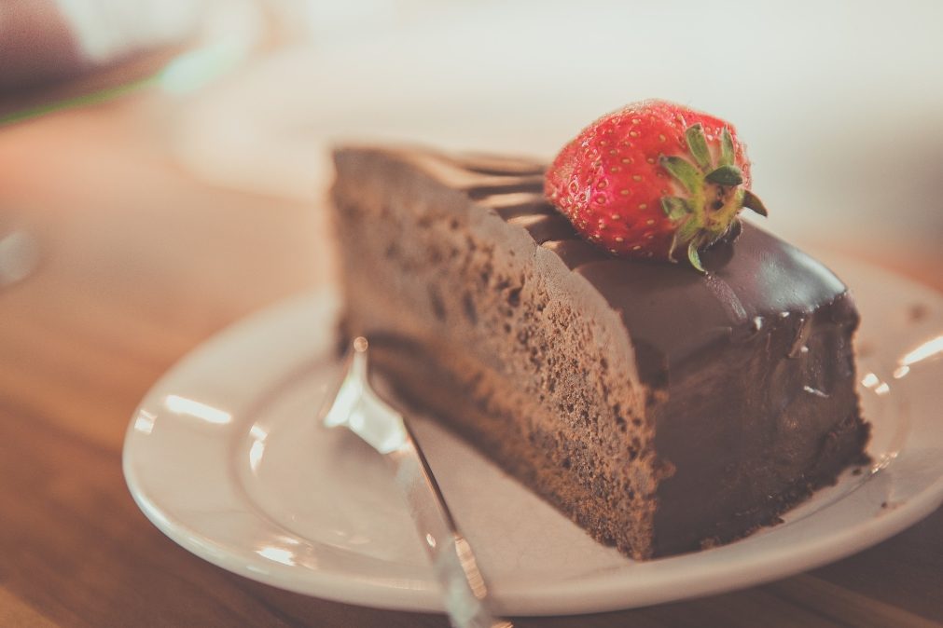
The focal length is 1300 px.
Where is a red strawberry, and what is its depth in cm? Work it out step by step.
Position in the image: (654, 182)
Edges: (544, 184), (748, 180)
Size in the image = sqrt((748 - 544)^2 + (184 - 180)^2) = 204 px
True size ≈ 3.6 cm
Depth = focal length * true size / size in the image = 1300 * 3.6 / 204 = 22.9 cm
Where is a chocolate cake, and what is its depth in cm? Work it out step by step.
Position in the image: (601, 351)
Edges: (337, 227), (861, 460)
Size in the image = sqrt((861 - 337)^2 + (460 - 227)^2) = 573 px
True size ≈ 10.9 cm
Depth = focal length * true size / size in the image = 1300 * 10.9 / 573 = 24.7 cm
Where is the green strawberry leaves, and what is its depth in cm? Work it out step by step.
Position in the image: (706, 192)
Edges: (697, 269), (723, 128)
Size in the image = sqrt((723 - 697)^2 + (269 - 128)^2) = 143 px
True size ≈ 2.5 cm
Depth = focal length * true size / size in the image = 1300 * 2.5 / 143 = 22.7 cm
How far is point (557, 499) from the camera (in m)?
0.261
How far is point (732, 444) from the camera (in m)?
0.236
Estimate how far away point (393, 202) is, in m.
0.319
